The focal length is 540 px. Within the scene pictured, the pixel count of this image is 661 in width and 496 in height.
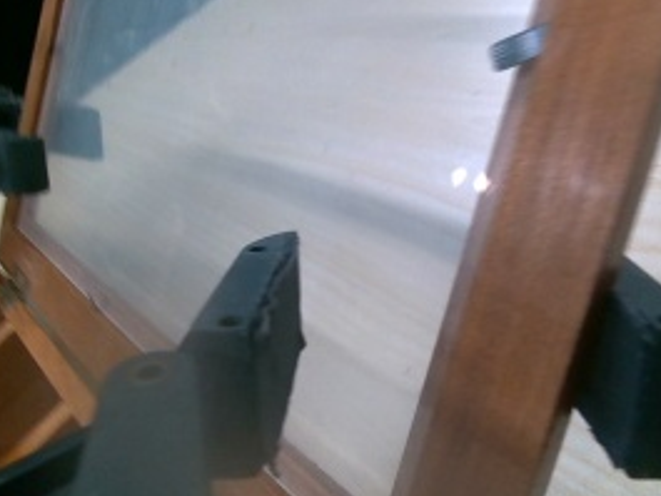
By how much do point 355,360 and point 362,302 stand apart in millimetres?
25

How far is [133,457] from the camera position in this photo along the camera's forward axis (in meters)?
0.055

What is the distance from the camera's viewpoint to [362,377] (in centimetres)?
19.1

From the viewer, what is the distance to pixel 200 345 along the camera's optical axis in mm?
73

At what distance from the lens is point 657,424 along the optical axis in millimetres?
70

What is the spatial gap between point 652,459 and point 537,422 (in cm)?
1.6

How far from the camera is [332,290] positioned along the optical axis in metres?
0.226

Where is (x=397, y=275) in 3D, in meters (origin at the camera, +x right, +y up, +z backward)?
(0.027, -0.011, -0.215)

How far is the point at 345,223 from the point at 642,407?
0.185 metres

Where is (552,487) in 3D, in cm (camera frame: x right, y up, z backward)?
(6.0, -6.5, -14.2)

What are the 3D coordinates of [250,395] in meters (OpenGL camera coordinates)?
(-0.010, -0.020, -0.074)

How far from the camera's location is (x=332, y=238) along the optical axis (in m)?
0.246

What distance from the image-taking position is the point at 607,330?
76 millimetres

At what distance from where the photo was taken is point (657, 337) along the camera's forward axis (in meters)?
0.067

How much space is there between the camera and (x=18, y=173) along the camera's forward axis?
212 mm

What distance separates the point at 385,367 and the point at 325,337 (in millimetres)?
31

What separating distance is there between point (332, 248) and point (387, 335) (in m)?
0.057
